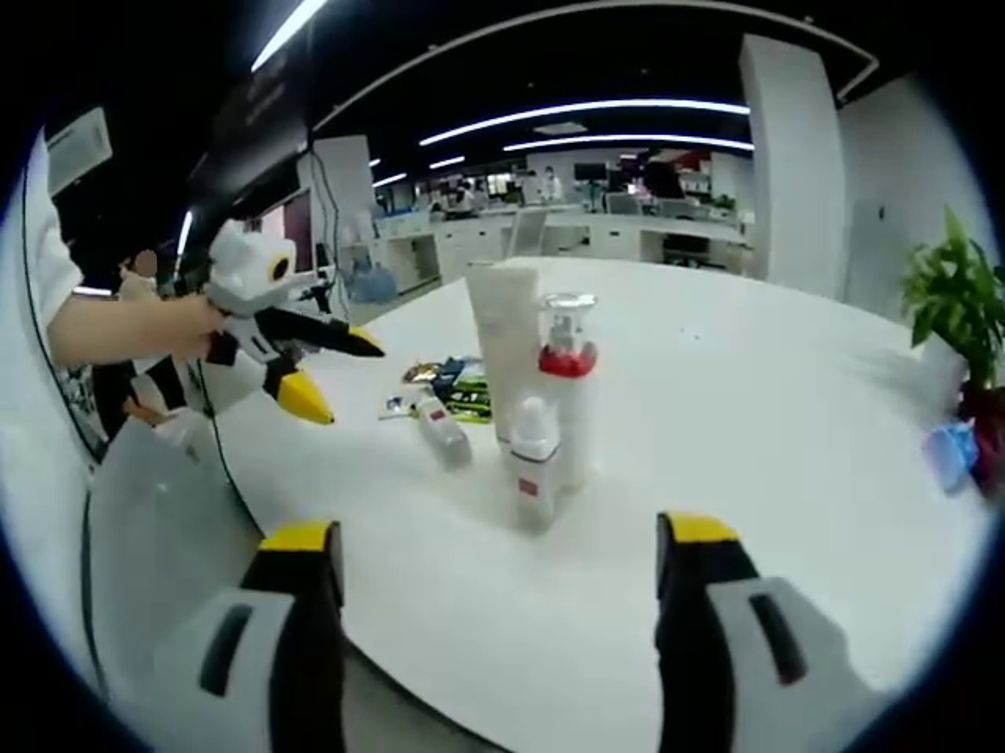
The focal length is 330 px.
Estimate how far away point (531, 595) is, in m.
0.194
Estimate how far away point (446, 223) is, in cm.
318.1
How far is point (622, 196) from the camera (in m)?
3.348
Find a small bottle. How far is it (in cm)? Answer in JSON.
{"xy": [536, 443], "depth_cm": 20.4}
